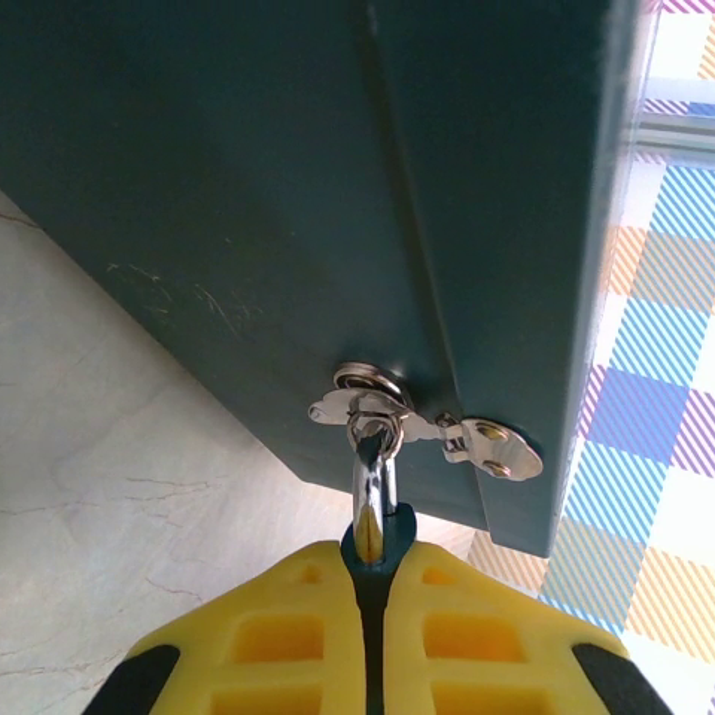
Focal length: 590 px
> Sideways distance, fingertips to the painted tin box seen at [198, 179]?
Left 2.0 centimetres.
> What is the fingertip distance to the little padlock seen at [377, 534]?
About 1.2 centimetres.
